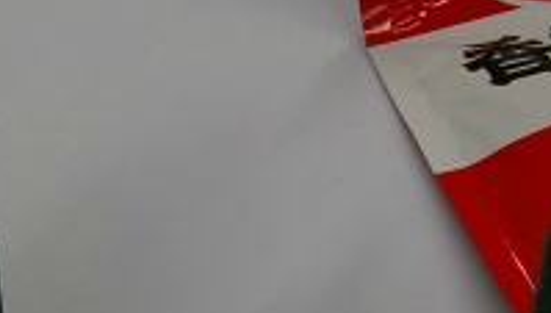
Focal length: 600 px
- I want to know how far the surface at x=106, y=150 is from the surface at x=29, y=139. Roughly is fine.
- about 3 cm
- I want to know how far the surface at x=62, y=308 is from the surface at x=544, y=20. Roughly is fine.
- about 18 cm
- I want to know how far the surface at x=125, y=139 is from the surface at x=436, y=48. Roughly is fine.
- about 11 cm
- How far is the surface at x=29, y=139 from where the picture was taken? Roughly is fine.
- about 20 cm
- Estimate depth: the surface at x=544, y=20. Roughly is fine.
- about 21 cm
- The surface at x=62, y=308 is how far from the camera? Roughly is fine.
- about 16 cm
